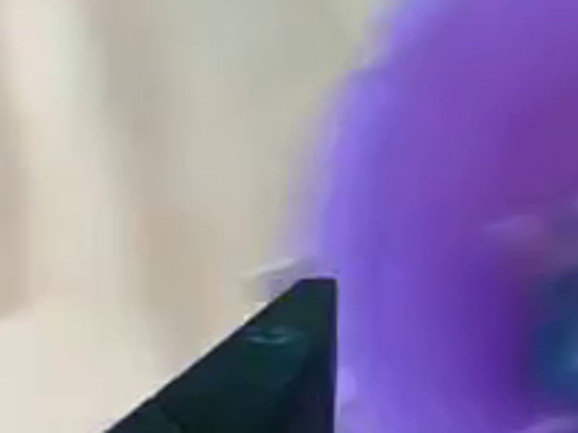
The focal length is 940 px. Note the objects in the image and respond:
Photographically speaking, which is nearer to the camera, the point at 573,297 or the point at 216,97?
the point at 573,297

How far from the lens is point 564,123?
0.28 meters

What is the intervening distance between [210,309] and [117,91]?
11.0 centimetres

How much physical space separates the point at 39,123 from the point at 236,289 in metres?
0.13

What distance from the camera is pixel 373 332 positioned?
22.3cm

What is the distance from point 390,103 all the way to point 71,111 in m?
0.24

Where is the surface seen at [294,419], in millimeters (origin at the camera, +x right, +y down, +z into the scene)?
(1, 16, 78)

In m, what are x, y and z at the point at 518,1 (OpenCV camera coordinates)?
(0.058, -0.054, 0.232)

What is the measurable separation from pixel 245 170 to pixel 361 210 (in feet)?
0.54

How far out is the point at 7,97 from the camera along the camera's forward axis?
17.66 inches

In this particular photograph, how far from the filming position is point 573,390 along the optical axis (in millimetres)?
300

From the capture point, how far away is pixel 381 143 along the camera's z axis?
0.23 m

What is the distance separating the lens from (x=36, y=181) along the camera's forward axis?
0.43 metres

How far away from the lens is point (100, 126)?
422 millimetres

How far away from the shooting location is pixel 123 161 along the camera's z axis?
0.41m

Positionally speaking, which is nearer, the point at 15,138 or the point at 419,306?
the point at 419,306

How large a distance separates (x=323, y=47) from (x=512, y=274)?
13.0 centimetres

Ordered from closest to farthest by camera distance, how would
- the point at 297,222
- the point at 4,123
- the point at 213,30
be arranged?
the point at 297,222
the point at 213,30
the point at 4,123

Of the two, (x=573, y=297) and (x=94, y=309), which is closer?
(x=573, y=297)

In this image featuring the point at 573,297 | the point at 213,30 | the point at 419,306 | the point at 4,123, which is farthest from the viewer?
the point at 4,123

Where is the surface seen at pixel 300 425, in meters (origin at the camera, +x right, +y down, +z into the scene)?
(0.001, 0.017, 0.080)

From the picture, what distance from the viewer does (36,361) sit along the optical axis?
1.334ft

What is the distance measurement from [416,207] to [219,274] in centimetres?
14.5
